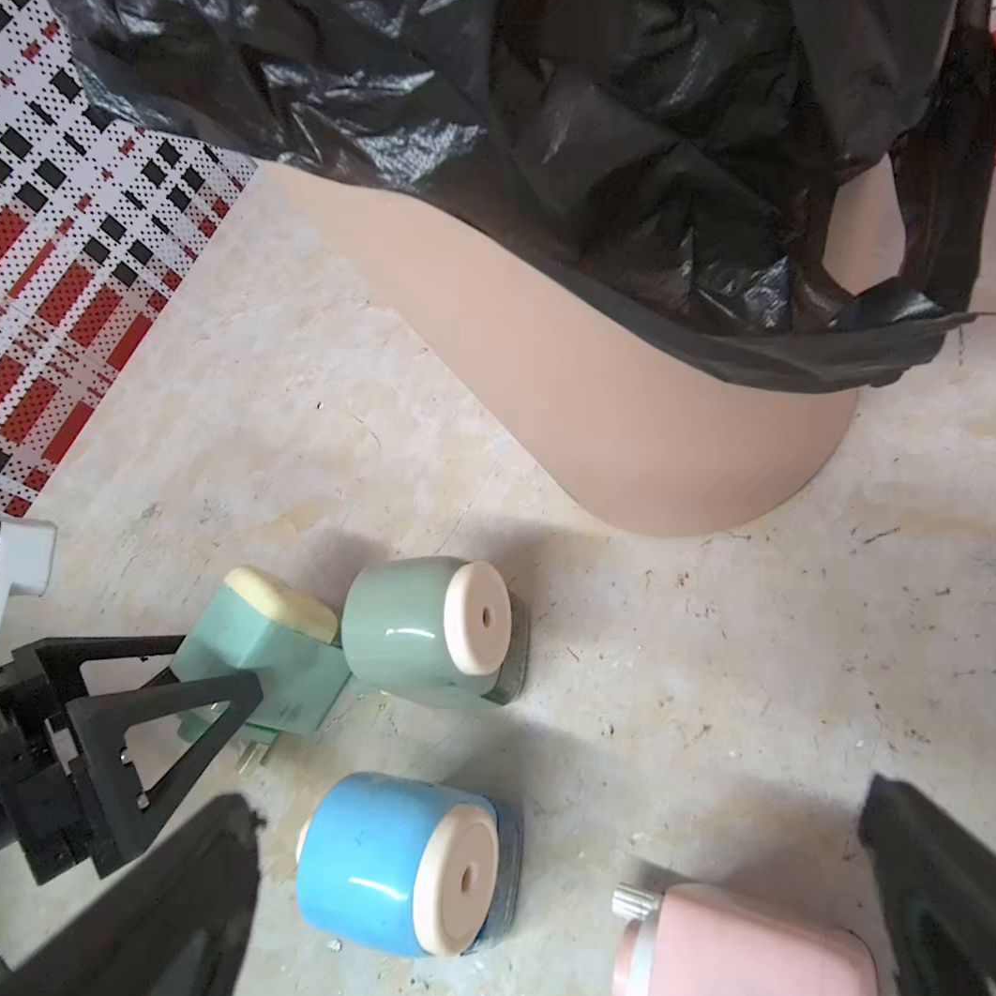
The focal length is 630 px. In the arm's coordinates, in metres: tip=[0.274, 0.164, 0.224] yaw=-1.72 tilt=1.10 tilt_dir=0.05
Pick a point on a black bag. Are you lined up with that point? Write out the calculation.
Black bag: at (633, 95)
Spot straight below the gripper: (720, 896)
Offset right in the image ≈ 0.029 m (measured in the arm's xy plane; from this camera angle, the point appears left of the landing spot)
Offset up in the image ≈ 0.130 m
Image right, in the arm's axes = (cos(yaw), sin(yaw)) = (cos(-1.72), sin(-1.72)) = (-0.149, -0.989)
Image up, in the arm's axes = (-sin(yaw), cos(yaw)) = (0.989, -0.149)
Move = offset right × image right + offset up × image up = 0.029 × (-0.149, -0.989) + 0.130 × (0.989, -0.149) = (0.124, -0.048) m
New position = tip + move = (0.274, 0.164) + (0.124, -0.048) = (0.398, 0.116) m
Length of the move = √(0.124² + (-0.048)²) = 0.133 m
Lined up (within 0.02 m)? 0.133 ≥ 0.02, so no
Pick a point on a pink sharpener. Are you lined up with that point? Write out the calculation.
Pink sharpener: at (732, 977)
Spot straight below the gripper: (720, 896)
Offset right in the image ≈ 0.001 m
Offset up in the image ≈ -0.020 m
Image right, in the arm's axes = (cos(yaw), sin(yaw)) = (cos(-1.72), sin(-1.72)) = (-0.149, -0.989)
Image up, in the arm's axes = (-sin(yaw), cos(yaw)) = (0.989, -0.149)
Move = offset right × image right + offset up × image up = 0.001 × (-0.149, -0.989) + (-0.020) × (0.989, -0.149) = (-0.020, 0.002) m
New position = tip + move = (0.274, 0.164) + (-0.020, 0.002) = (0.254, 0.166) m
Length of the move = √((-0.020)² + 0.002²) = 0.02010 m
Lined up (within 0.02 m)? 0.02010 ≥ 0.02, so no
